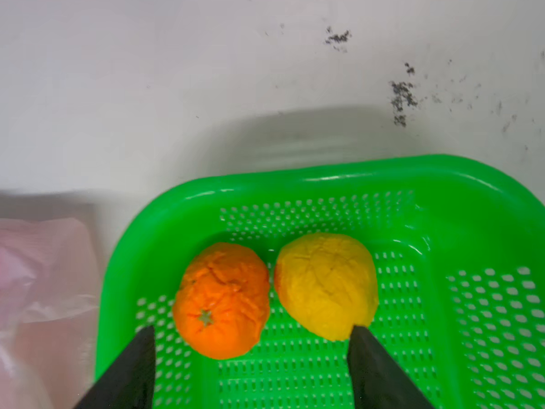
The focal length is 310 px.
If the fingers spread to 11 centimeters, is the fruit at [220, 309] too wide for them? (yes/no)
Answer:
No.
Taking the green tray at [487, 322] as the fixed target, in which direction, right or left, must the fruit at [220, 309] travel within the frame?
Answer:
Right.
